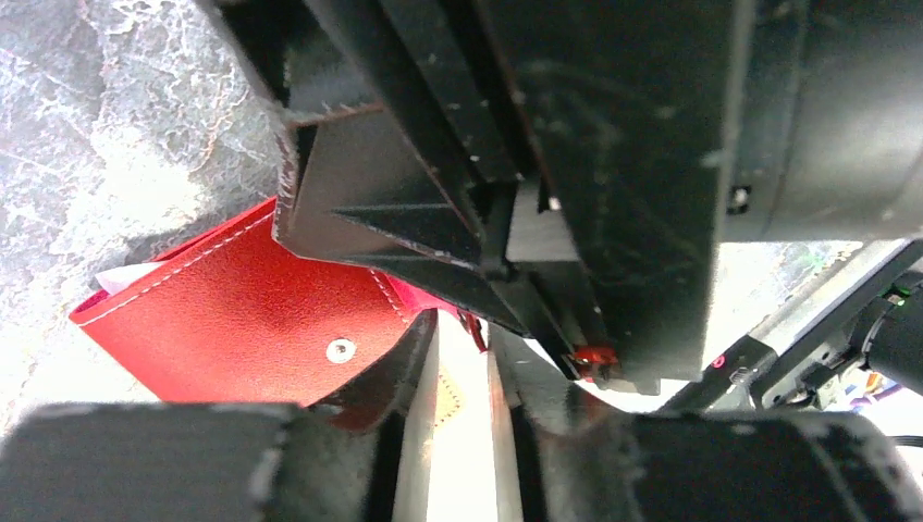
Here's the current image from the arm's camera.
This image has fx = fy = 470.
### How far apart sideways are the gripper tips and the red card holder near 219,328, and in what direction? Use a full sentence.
The sideways correction needed to align the end effector with the red card holder near 219,328 is 2.8 in to the left.

